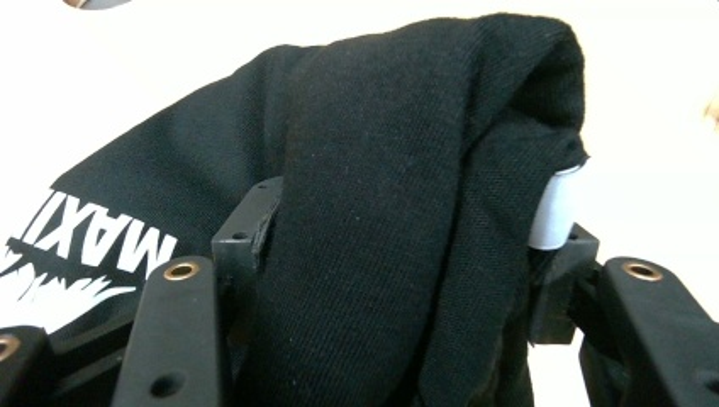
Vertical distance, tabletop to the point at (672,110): 0.0 centimetres
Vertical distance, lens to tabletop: 13.9 centimetres
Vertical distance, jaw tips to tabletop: 3.5 centimetres
